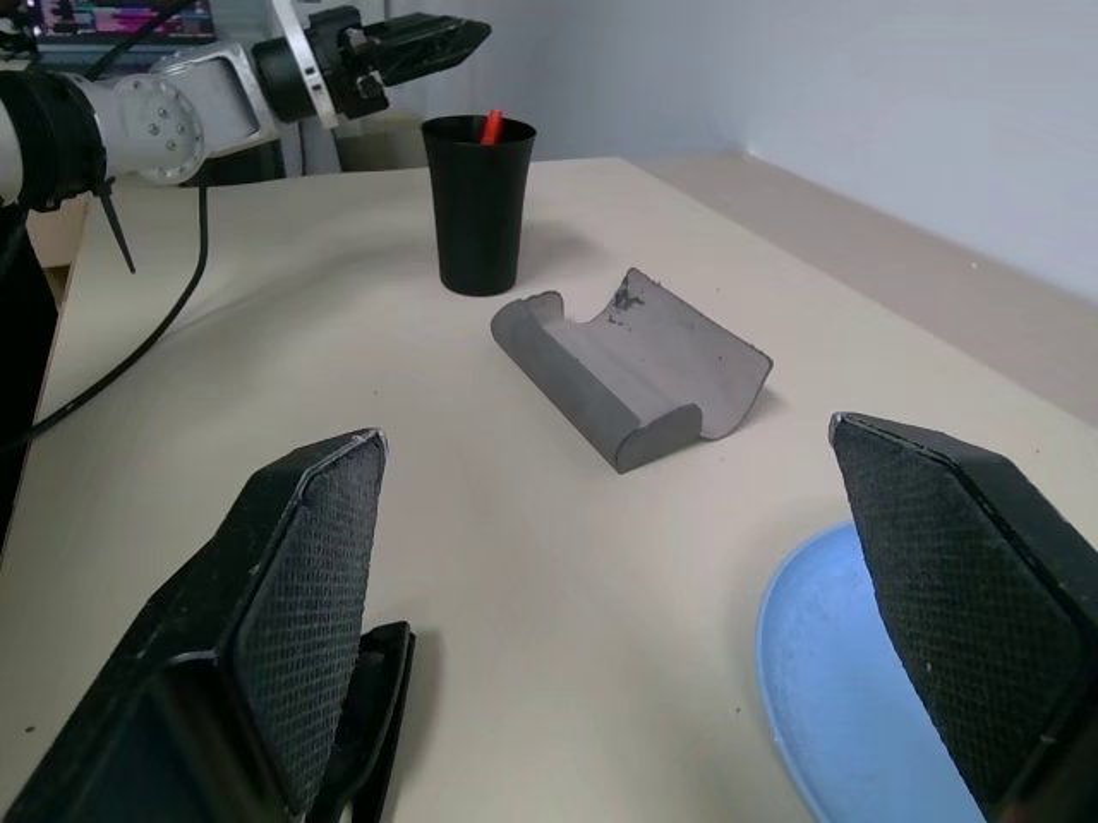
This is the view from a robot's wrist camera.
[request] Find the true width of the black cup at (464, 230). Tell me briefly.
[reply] It's about 2.6 in across.
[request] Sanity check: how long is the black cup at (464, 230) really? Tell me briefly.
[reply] Best guess, 5.4 in.
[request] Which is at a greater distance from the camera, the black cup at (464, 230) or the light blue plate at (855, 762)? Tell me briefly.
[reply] The farther one is the black cup.
